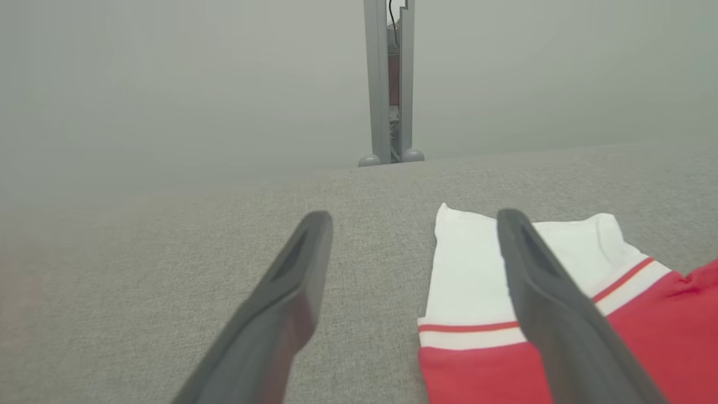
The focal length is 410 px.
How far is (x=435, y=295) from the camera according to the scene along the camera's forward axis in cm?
24.0

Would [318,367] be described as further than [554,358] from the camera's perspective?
Yes

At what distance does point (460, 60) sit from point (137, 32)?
45.2 cm

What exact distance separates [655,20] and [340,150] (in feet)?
1.832

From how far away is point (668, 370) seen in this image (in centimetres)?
18.0

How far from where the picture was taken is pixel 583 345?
0.064m

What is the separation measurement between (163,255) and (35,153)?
509 mm

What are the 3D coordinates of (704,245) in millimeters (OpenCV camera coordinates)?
(238, 30, 255)

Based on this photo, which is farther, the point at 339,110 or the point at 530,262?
the point at 339,110

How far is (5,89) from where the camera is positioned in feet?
2.018

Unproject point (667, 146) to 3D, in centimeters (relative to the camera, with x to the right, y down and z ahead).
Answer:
(33.8, -6.1, 40.9)

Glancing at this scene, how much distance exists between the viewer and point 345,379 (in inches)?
8.06

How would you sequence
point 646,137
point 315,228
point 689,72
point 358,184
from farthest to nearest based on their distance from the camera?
point 646,137
point 689,72
point 358,184
point 315,228

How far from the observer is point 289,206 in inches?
13.83

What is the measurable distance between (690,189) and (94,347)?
442 millimetres

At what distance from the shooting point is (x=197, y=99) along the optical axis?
2.096ft

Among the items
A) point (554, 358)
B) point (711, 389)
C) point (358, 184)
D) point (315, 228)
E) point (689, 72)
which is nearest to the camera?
point (554, 358)

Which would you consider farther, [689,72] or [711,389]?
[689,72]

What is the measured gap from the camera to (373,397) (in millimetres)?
194

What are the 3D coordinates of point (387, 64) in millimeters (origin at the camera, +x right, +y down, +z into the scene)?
(43, -210, 633)

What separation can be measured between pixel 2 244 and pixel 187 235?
14.5cm

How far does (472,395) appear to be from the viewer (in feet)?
0.600

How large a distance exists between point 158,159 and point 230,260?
467mm
